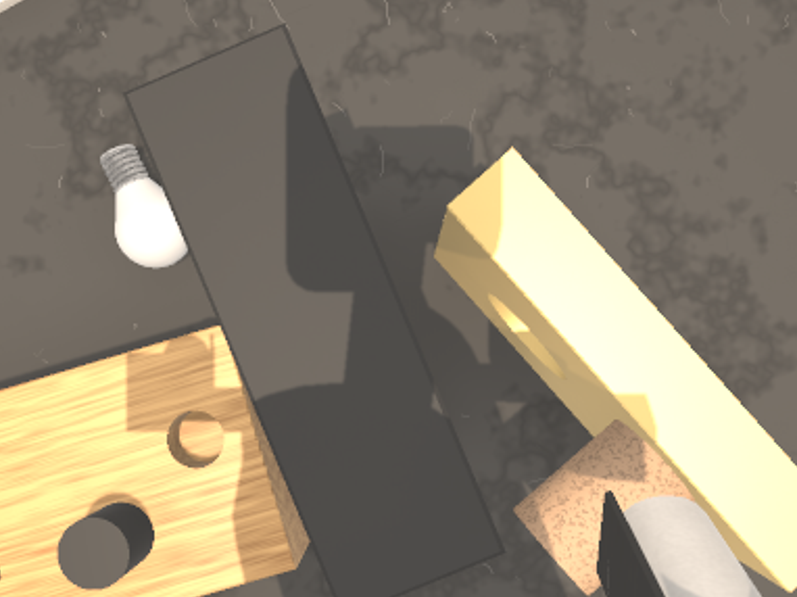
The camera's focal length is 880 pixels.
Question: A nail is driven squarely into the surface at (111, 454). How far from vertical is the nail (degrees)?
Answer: About 0 deg.

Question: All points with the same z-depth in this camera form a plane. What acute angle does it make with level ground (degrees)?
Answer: About 3 deg.

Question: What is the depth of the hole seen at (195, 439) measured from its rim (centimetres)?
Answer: About 1.5 centimeters.

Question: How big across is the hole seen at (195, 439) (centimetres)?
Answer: About 1.9 centimeters.

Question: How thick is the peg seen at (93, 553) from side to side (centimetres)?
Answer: About 2.1 centimeters.

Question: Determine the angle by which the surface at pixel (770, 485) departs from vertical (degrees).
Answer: About 90 deg.

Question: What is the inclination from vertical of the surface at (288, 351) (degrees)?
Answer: About 90 deg.

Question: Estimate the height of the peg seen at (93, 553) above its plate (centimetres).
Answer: About 2.5 centimeters.

